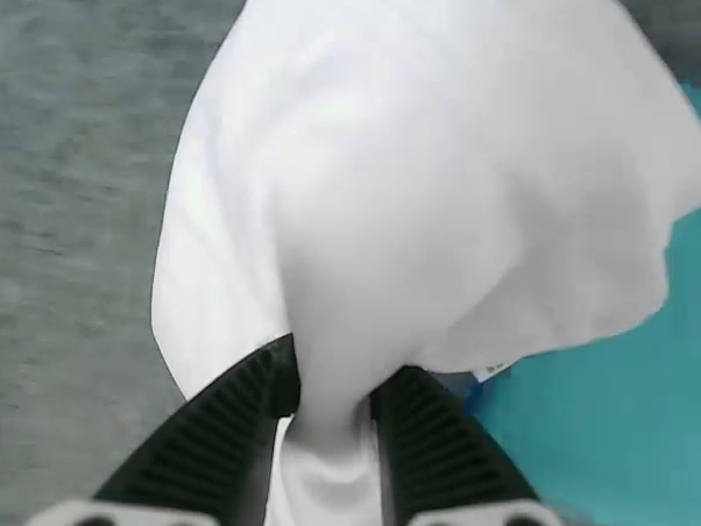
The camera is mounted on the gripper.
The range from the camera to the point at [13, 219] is 229 mm.
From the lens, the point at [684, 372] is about 200 mm away.
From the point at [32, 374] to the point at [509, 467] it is 235 mm.
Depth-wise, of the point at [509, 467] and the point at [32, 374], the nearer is the point at [509, 467].
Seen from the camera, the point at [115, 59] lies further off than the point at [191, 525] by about 145 mm.
